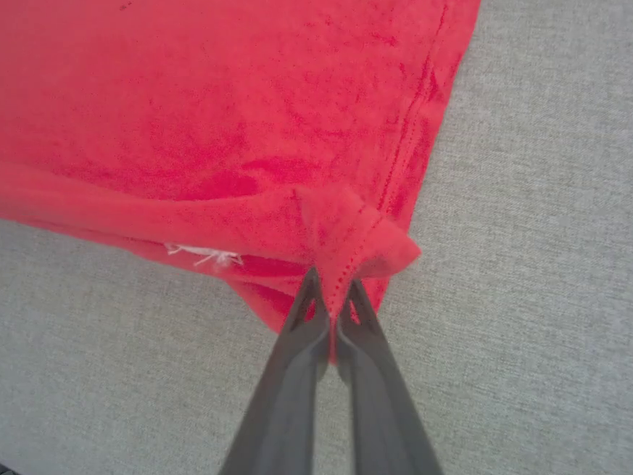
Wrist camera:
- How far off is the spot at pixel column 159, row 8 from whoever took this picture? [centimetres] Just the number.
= 22.5
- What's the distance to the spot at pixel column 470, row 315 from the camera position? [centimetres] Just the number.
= 14.8
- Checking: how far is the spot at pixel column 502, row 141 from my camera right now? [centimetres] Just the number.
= 16.1
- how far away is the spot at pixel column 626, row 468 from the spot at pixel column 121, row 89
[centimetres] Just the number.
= 30.6
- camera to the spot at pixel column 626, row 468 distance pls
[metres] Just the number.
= 0.129
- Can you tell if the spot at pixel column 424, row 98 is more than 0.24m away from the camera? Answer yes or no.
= no
